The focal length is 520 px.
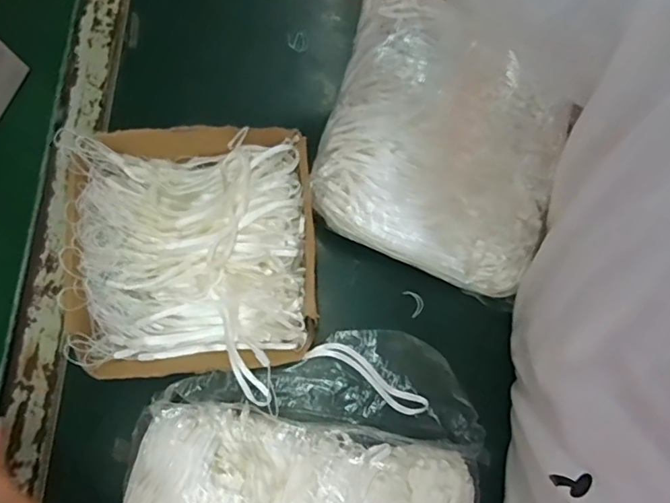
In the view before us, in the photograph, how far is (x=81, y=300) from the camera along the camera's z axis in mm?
402

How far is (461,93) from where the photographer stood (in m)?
0.460

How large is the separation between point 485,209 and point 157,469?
332 millimetres

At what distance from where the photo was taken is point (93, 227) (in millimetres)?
426

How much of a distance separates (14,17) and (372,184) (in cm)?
47.1

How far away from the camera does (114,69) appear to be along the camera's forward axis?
19.88 inches

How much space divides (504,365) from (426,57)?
27.3 cm

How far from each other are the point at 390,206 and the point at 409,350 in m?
0.119

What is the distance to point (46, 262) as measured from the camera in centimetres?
45.2

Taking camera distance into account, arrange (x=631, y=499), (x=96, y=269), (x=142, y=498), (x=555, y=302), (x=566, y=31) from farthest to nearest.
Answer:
(x=96, y=269) → (x=142, y=498) → (x=555, y=302) → (x=566, y=31) → (x=631, y=499)

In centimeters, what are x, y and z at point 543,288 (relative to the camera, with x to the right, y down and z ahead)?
(14.3, 2.6, 35.9)

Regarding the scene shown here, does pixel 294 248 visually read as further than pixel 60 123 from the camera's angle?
No

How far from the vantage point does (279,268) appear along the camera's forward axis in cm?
42.5

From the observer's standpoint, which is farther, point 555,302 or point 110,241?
point 110,241

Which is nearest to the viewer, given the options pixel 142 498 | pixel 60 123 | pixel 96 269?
pixel 142 498

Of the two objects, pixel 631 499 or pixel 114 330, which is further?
pixel 114 330

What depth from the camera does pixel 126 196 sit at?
0.427 meters

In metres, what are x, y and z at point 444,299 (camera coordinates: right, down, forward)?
(0.095, 0.042, 0.451)

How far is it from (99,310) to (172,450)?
0.125 metres

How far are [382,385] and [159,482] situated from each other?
189mm

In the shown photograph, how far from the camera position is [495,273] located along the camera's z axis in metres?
0.437

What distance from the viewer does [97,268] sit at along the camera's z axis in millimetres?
414

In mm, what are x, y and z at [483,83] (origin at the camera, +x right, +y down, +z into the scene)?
(130, -147, 468)
